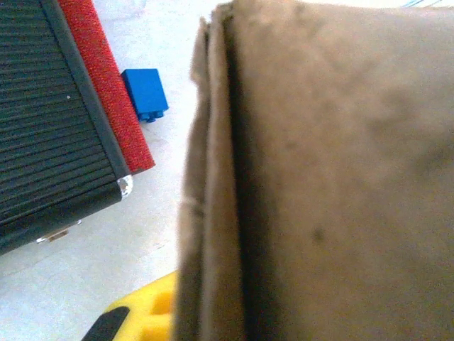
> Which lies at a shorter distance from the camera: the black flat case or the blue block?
The black flat case.
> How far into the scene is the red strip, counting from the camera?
Approx. 21.1 centimetres.
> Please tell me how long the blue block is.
Approx. 4.5 centimetres.
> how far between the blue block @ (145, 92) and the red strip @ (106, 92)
Approx. 3.9 centimetres.
